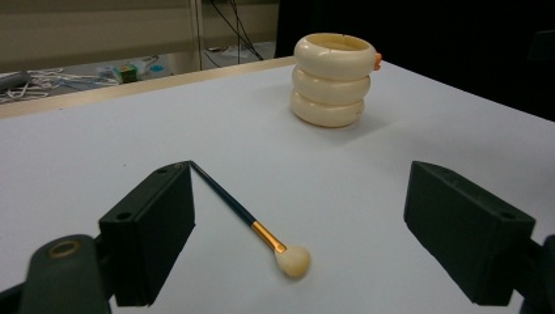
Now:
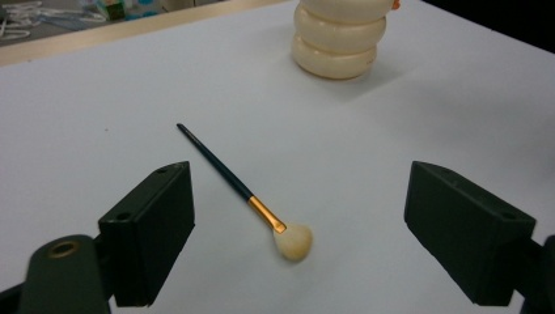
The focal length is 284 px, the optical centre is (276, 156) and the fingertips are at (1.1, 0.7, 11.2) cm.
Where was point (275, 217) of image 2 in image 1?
[276, 240]
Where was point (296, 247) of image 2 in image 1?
[296, 266]
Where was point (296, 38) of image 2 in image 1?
[294, 93]
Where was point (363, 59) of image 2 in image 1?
[352, 110]
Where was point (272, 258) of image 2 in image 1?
[274, 276]
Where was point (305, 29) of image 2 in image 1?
[302, 85]
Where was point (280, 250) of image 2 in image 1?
[281, 269]
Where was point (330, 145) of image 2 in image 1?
[326, 180]
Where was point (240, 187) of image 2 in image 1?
[243, 212]
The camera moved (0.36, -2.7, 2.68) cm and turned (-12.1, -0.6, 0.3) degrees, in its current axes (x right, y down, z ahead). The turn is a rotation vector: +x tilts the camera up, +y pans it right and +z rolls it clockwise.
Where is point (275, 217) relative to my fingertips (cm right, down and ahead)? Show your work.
Match in image 1: (276, 240)
Lens distortion: small
Corrected for the turn = (276, 240) rotated by (12.1, 0.6, -0.3) degrees = (279, 178)
Parallax in y = 178 - 217 = -39 px
Pixels from centre = 178 - 156 = 22 px
Depth = (focal length * move down - pixels from centre * move ahead) / parallax = (284 * (-2.7) - 22 * 2.68) / (-39) = (-766.8 - 58.96) / (-39) = -825.76 / (-39) = 21.2 cm
Right of the camera = (x - centre x) * depth / focal length = (275 - 276) * 21.2 / 284 = -0.1 cm
Down from the camera = (y - centre y) * depth / focal length = (217 - 156) * 21.2 / 284 = 4.6 cm
From the fingertips = (right, down, depth) - fingertips = (-0.1, 4.6, 21.2) - (1.1, 0.7, 11.2) = (-1.2, 3.9, 10.0) cm
Between the fingers? no
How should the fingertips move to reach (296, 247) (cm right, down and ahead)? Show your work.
Match in image 1: (296, 266)
Lens distortion: small
Corrected for the turn = (296, 266) rotated by (12.1, 0.6, -0.3) degrees = (298, 201)
Parallax in y = 201 - 247 = -46 px
Pixels from centre = 201 - 156 = 45 px
Depth = (focal length * move down - pixels from centre * move ahead) / parallax = (284 * (-2.7) - 45 * 2.68) / (-46) = (-766.8 - 120.6) / (-46) = -887.4 / (-46) = 19.3 cm
Right of the camera = (x - centre x) * depth / focal length = (296 - 276) * 19.3 / 284 = 1.4 cm
Down from the camera = (y - centre y) * depth / focal length = (247 - 156) * 19.3 / 284 = 6.2 cm
From the fingertips = (right, down, depth) - fingertips = (1.4, 6.2, 19.3) - (1.1, 0.7, 11.2) = (0.3, 5.5, 8.1) cm
Between the fingers? no
